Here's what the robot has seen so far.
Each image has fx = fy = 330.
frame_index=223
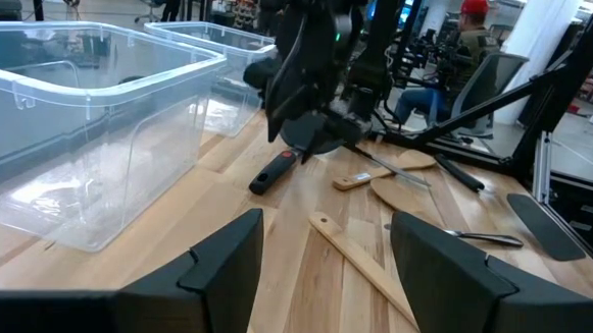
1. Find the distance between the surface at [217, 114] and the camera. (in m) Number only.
0.610
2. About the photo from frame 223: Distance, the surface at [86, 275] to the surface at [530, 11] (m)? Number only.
4.594
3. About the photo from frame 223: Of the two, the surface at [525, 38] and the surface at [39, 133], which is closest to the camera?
surface at [39, 133]
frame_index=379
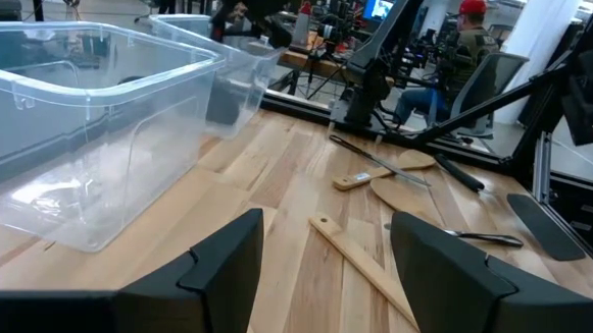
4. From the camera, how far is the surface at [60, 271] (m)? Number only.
0.275
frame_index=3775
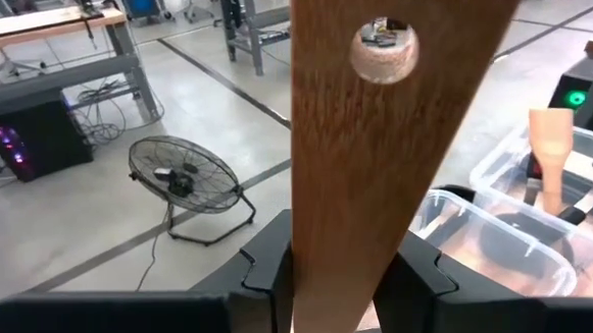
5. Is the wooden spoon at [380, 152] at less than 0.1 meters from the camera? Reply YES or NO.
YES
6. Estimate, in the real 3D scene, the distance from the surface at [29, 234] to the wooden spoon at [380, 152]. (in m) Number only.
2.455
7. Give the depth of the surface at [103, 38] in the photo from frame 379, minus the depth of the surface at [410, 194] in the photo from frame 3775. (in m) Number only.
0.403
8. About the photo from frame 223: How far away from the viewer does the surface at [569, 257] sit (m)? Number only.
0.483
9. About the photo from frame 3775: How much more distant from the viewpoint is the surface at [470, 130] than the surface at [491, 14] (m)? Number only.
2.329
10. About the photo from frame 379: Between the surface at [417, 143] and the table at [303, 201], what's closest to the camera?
table at [303, 201]
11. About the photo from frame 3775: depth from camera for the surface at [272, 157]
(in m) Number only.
2.356
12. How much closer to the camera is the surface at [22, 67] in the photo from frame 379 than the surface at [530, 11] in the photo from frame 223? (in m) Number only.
3.173
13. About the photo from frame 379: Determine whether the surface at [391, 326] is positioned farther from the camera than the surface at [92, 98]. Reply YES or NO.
YES
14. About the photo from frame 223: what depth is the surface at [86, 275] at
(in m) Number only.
0.278
